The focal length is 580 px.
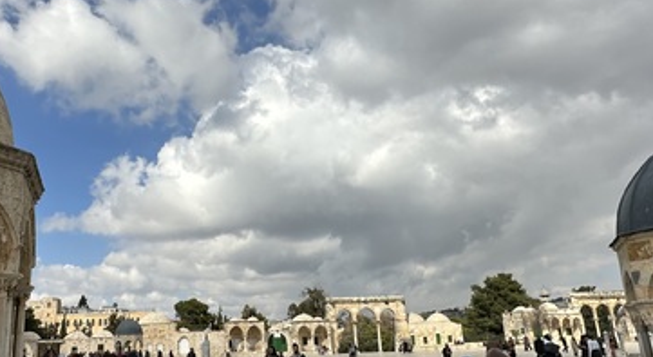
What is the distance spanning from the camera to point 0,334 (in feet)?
31.7

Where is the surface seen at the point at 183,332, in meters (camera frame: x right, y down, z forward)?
(-15.82, 16.81, 60.56)

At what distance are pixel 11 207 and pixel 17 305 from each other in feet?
8.92

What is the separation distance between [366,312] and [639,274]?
63.5 metres

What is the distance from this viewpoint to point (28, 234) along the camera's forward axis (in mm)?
11540

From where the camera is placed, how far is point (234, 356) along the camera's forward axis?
56.0 meters

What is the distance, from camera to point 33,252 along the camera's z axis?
12.3m

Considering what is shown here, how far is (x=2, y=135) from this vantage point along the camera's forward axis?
37.8ft

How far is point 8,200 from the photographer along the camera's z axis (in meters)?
9.91

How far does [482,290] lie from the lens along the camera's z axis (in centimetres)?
6343

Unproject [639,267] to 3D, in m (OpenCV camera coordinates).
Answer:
(5.02, 1.49, 10.18)

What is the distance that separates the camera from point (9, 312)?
1007 centimetres

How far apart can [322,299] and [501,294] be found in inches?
1039

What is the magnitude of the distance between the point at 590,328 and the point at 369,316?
2430cm

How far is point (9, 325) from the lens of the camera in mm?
10091

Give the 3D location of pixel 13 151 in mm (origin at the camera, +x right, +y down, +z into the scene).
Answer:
(-5769, -487, 9932)

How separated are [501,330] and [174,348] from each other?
111 ft
